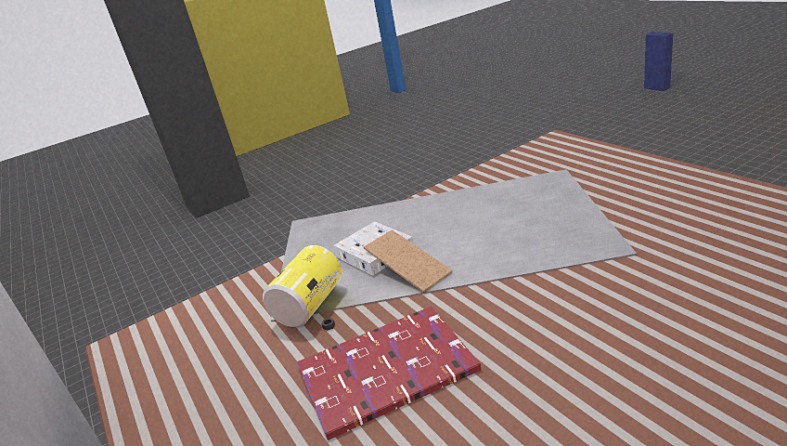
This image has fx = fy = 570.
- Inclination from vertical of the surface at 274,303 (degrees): 0
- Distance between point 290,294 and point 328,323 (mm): 76
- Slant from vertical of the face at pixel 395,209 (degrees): 90
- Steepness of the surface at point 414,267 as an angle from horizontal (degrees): 14
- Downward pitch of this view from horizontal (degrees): 28
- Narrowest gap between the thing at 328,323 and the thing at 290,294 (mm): 17
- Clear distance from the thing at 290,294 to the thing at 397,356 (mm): 63
